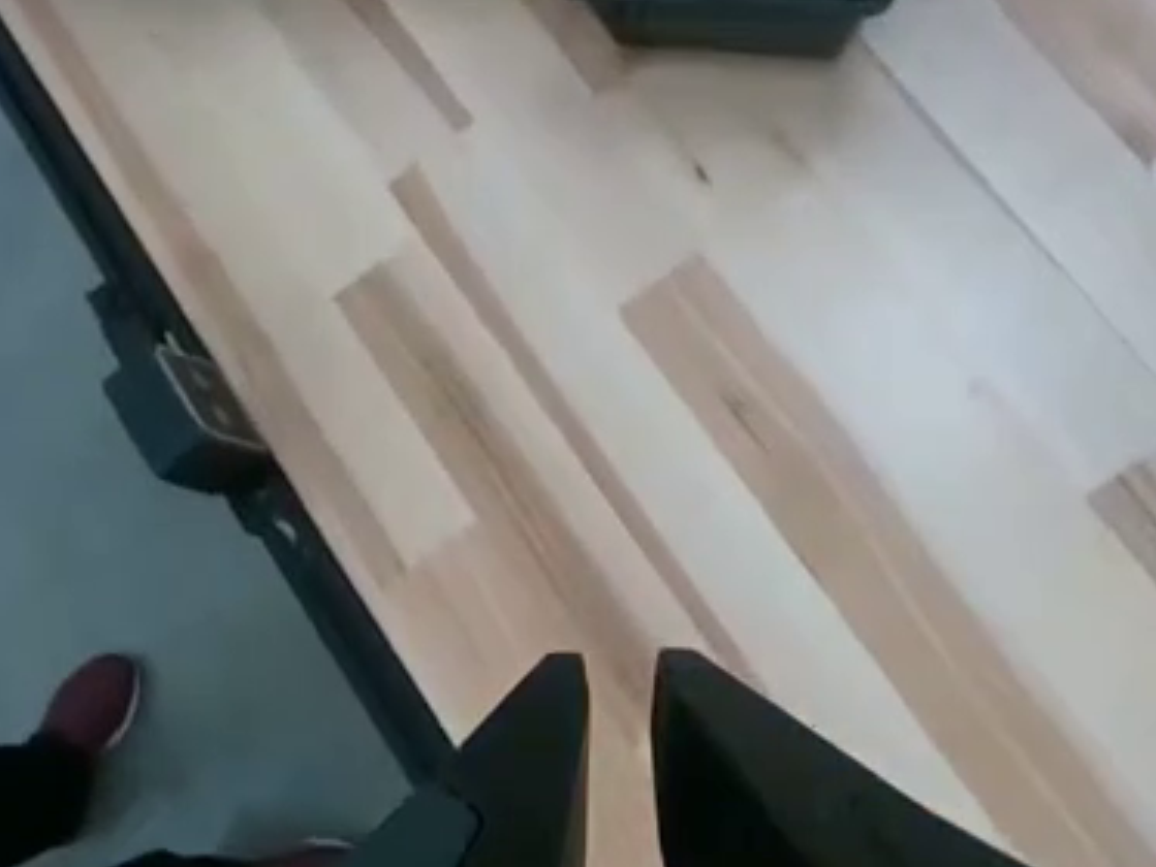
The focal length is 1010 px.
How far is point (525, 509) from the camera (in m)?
0.377
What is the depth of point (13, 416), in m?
1.424
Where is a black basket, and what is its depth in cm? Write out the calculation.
Position in the image: (779, 7)
Endpoints: (593, 7), (884, 7)
Span in pixels = 884 − 593 = 291 px
Actual span ≈ 10.3 cm
Depth = focal length × actual span ÷ span in pixels = 1010 × 10.3 ÷ 291 = 35.7 cm
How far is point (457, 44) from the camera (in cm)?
40.4
